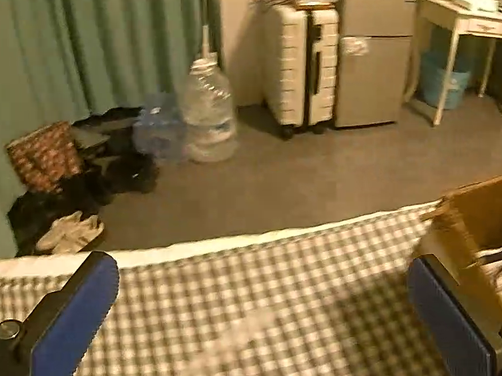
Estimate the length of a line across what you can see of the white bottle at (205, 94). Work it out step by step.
True size ~ 20.5 cm
Edge pixels: (182, 96), (231, 92)
Size in pixels = sqrt((231 - 182)**2 + (96 - 92)**2) = 49 px
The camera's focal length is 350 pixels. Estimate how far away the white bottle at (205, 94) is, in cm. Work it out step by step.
Distance from the camera = focal length * true size / size in pixels = 350 * 20.5 / 49 = 146.4 cm
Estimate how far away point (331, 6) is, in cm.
144.0
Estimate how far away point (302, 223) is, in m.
1.297
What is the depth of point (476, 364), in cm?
6.1
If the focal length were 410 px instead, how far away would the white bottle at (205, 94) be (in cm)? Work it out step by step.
Distance from the camera = focal length * true size / size in pixels = 410 * 20.5 / 49 = 171.5 cm
